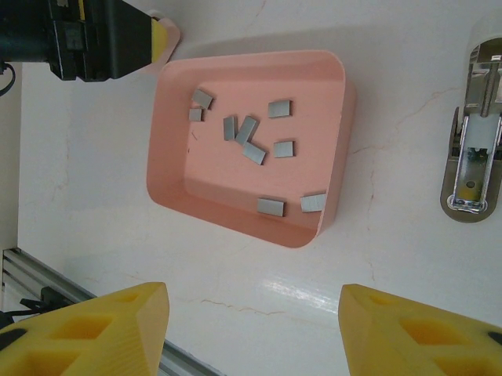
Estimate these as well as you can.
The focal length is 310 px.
how far left right up down to get on the metal stapler at (470, 150)
Use mm. Use signs: + is left and up.
=> [-118, +16]
Please report the distance between the lens and the metal stapler at (470, 150). Use mm.
=> 166
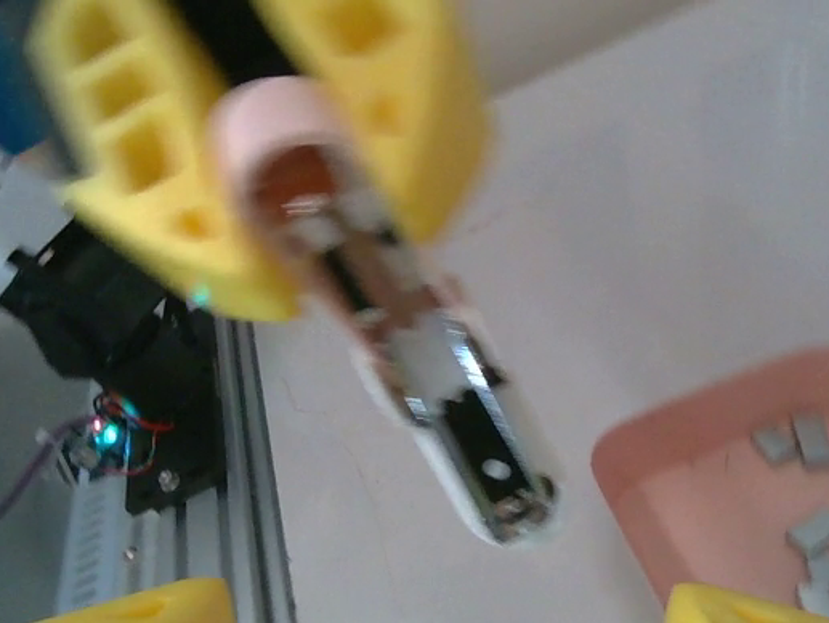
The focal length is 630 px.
how far left right up down to get on the pink stapler at (461, 424)
Use mm. Count left and up as positive.
=> [-3, +4]
Please report the distance between the lens and the staples at (813, 533). Use mm.
=> 265
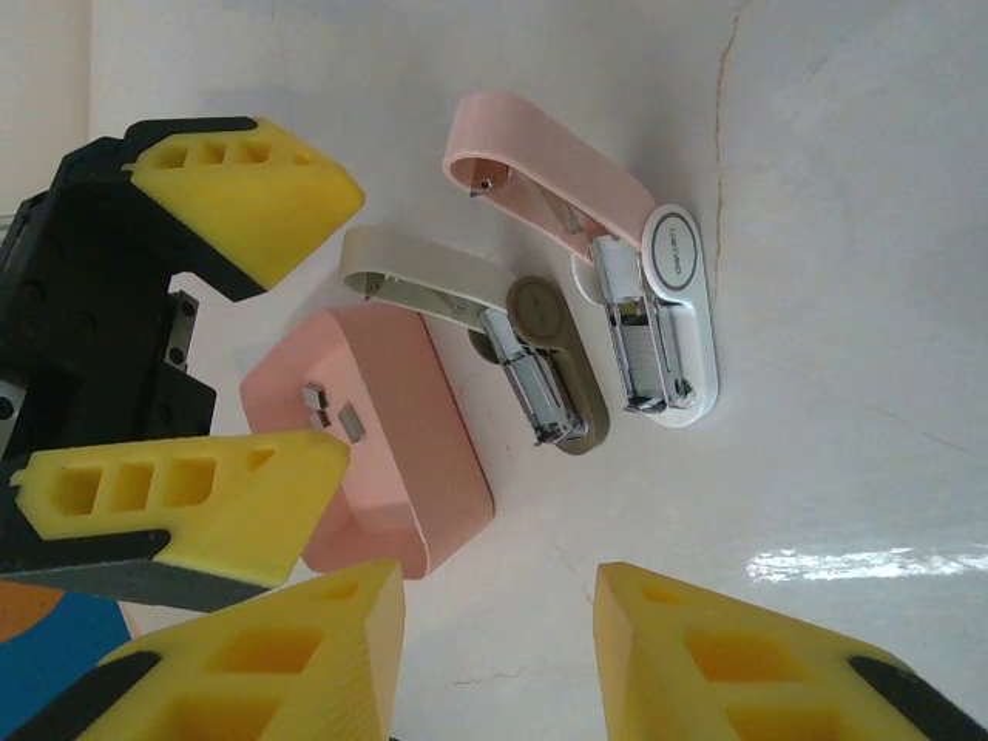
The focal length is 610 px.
how far left right up down to get on the pink-and-white stapler at (649, 295)
Use mm. Positive means left and up.
=> [-41, +16]
Please report the distance between the lens and the staples at (349, 423). Use mm.
=> 362
